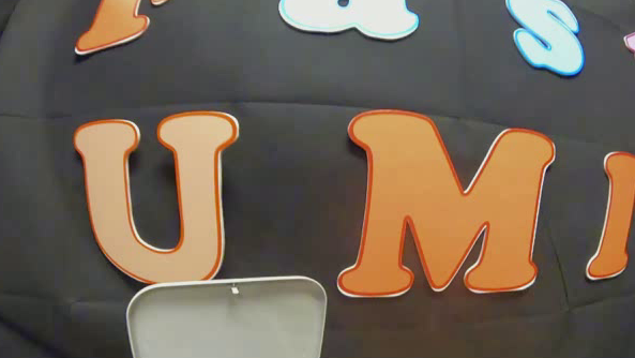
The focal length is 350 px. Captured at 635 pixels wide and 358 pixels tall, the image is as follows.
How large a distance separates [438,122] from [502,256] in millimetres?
277

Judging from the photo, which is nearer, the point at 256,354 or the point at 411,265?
the point at 256,354

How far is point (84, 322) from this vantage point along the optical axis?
1.665 ft

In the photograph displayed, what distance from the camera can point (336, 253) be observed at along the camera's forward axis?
0.508 m

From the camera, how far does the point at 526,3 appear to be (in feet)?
1.734

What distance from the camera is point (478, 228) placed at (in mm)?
505

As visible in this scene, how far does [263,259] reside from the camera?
0.507m

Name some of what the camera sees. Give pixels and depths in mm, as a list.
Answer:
- lid (226, 345): 309 mm

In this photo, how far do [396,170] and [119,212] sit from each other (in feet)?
1.514

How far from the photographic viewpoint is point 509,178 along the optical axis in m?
0.504

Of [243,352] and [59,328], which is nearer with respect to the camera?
[243,352]

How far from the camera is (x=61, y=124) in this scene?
0.507 meters

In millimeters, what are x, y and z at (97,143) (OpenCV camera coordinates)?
(-381, -84, 511)

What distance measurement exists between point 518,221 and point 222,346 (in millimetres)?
501

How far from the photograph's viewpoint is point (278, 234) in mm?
507

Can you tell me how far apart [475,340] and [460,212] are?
0.948 feet

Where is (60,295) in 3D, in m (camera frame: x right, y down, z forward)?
(-0.508, 0.232, 0.495)
